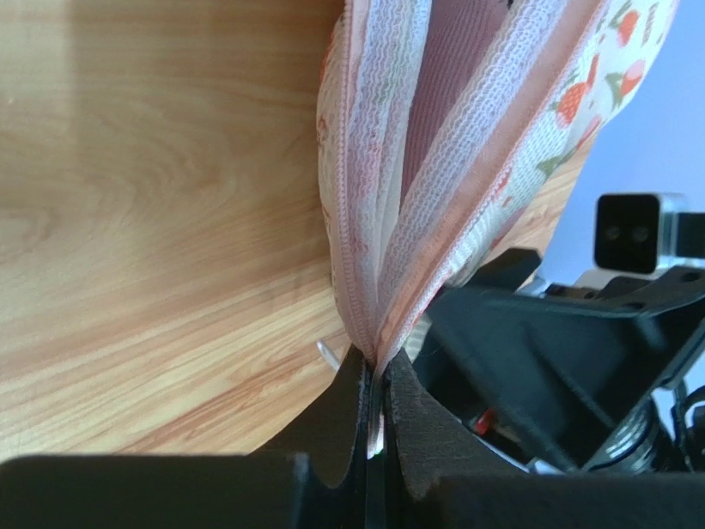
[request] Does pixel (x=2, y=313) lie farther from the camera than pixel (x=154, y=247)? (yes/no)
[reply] No.
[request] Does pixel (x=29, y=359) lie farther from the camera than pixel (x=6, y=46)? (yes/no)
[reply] Yes.
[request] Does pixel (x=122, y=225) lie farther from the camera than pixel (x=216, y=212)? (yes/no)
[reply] No.
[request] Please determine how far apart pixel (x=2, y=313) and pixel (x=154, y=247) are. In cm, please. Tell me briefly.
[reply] Best guess: 4.3 centimeters.
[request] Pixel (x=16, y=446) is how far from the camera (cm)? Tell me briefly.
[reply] It's about 16.8 centimeters away.
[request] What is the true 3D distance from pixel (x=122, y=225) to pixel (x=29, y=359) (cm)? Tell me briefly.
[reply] Looks like 4.5 centimeters.
